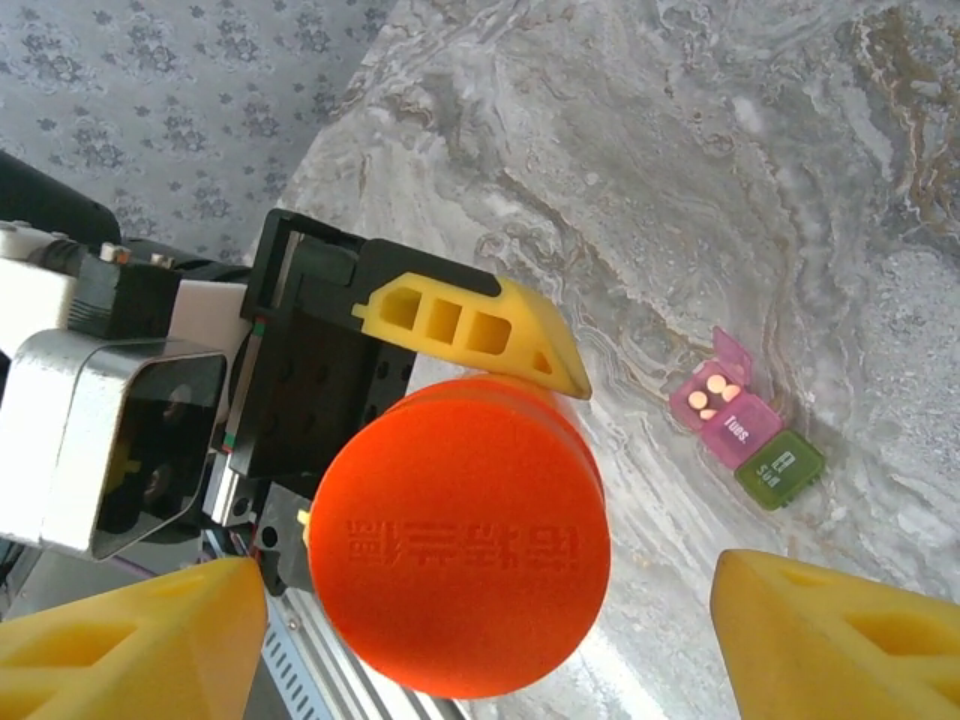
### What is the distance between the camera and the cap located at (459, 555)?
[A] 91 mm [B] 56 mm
[A] 91 mm

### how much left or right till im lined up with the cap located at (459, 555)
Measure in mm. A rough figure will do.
5 mm left

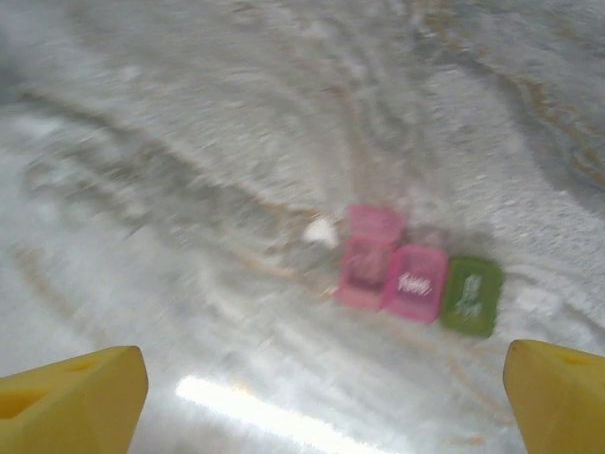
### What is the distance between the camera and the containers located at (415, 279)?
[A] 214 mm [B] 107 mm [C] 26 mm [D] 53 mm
[A] 214 mm

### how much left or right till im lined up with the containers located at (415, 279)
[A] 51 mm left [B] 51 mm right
[B] 51 mm right

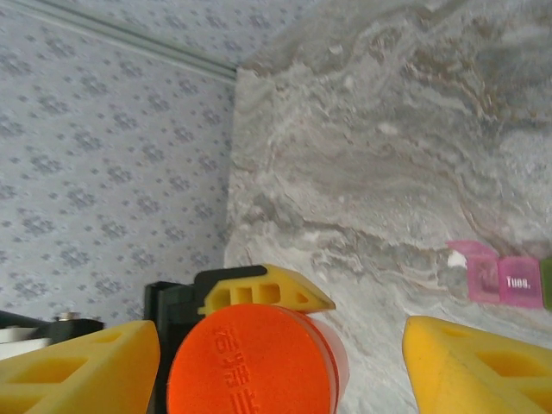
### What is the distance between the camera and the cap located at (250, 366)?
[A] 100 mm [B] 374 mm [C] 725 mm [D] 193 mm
[A] 100 mm

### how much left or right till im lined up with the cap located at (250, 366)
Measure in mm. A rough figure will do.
9 mm left

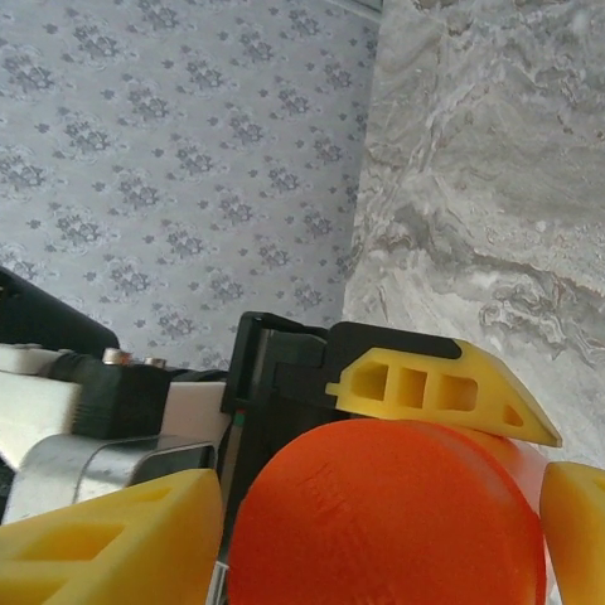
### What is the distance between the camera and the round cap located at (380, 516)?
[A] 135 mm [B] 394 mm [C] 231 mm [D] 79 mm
[D] 79 mm

